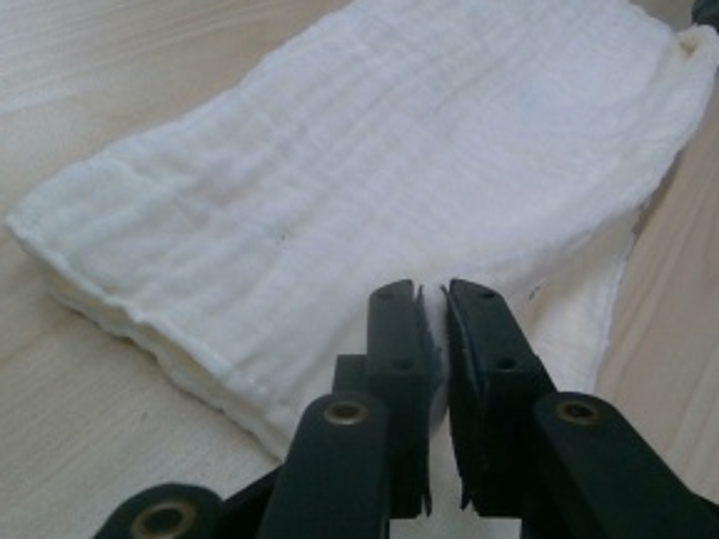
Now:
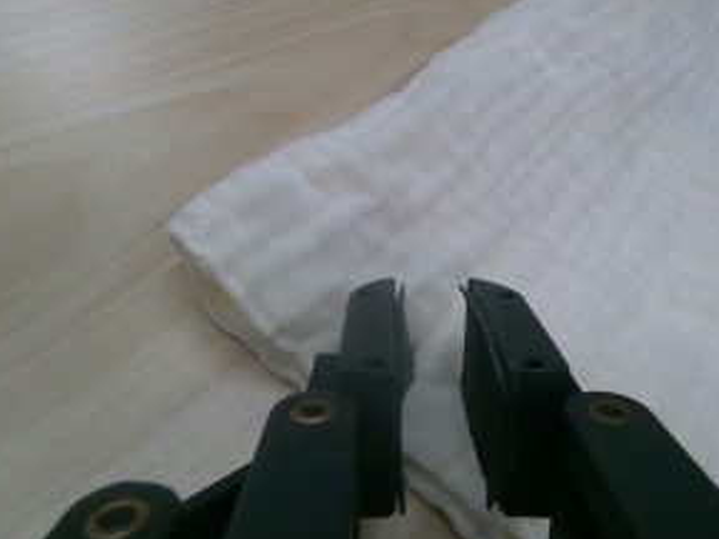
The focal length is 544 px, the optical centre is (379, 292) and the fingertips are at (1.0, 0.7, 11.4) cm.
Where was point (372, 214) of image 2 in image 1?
[195, 190]
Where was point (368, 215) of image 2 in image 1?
[191, 192]
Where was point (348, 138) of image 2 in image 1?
[170, 131]
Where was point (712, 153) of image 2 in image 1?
[526, 123]
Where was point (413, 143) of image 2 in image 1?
[233, 130]
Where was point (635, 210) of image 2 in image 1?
[448, 176]
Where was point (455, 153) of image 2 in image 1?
[275, 136]
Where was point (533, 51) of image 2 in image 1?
[355, 45]
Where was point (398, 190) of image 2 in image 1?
[219, 170]
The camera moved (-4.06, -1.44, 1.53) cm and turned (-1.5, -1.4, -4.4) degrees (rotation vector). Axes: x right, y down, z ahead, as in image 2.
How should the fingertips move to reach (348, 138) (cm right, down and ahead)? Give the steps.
Same point in image 1: (170, 131)
Lens distortion: small
With the camera's turn undone = (170, 131) rotated by (1.5, 1.4, 4.4) degrees = (197, 102)
Shift in x = 197 - 348 = -151 px
Pixels from centre = 197 - 379 = -182 px
Depth = (focal length * move right - pixels from centre * move ahead) / shift = (544 * (-4.06) - (-182) * 1.53) / (-151) = (-2208.64 - (-278.46)) / (-151) = -1930.18 / (-151) = 12.8 cm
Right of the camera = (x - centre x) * depth / focal length = (348 - 379) * 12.8 / 544 = -0.7 cm
Down from the camera = (y - centre y) * depth / focal length = (138 - 292) * 12.8 / 544 = -3.6 cm
From the fingertips = (right, down, depth) - fingertips = (-0.7, -3.6, 12.8) - (1.0, 0.7, 11.4) = (-1.7, -4.3, 1.4) cm
Would closing now pinch that exact spot? no
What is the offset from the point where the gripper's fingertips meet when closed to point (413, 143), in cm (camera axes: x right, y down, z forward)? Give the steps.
Same point in image 1: (233, 130)
Lens distortion: small
With the camera's turn undone = (233, 130) rotated by (1.5, 1.4, 4.4) degrees = (259, 105)
Shift in x = 259 - 413 = -154 px
Pixels from centre = 259 - 379 = -120 px
Depth = (focal length * move right - pixels from centre * move ahead) / shift = (544 * (-4.06) - (-120) * 1.53) / (-154) = (-2208.64 - (-183.6)) / (-154) = -2025.04 / (-154) = 13.1 cm
Right of the camera = (x - centre x) * depth / focal length = (413 - 379) * 13.1 / 544 = 0.8 cm
Down from the camera = (y - centre y) * depth / focal length = (143 - 292) * 13.1 / 544 = -3.6 cm
From the fingertips = (right, down, depth) - fingertips = (0.8, -3.6, 13.1) - (1.0, 0.7, 11.4) = (-0.2, -4.3, 1.7) cm
Would closing now pinch that exact spot? no
